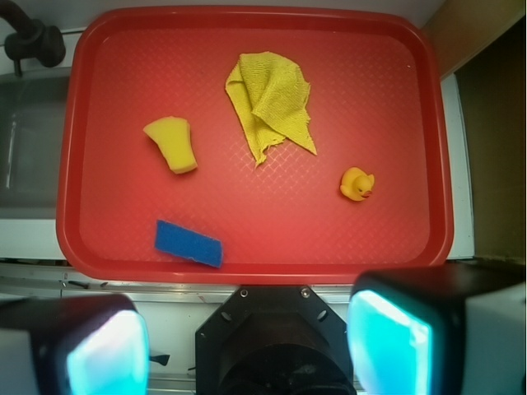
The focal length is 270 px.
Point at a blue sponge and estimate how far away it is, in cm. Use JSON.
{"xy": [189, 242], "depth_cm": 26.3}
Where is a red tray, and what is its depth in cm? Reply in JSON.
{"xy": [395, 99], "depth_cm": 29.6}
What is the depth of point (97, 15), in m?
0.29
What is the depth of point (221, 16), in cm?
29.1
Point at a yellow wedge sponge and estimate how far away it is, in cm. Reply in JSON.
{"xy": [174, 141], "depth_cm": 25.4}
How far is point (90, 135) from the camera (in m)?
0.28
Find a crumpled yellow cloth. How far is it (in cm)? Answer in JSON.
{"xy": [272, 99], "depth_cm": 25.4}
